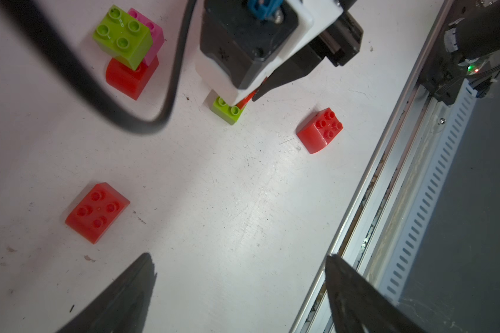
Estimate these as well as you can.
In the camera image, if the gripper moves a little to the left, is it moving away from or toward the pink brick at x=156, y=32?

Toward

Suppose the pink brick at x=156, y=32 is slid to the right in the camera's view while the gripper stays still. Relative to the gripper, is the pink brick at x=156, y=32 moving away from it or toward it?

Toward it

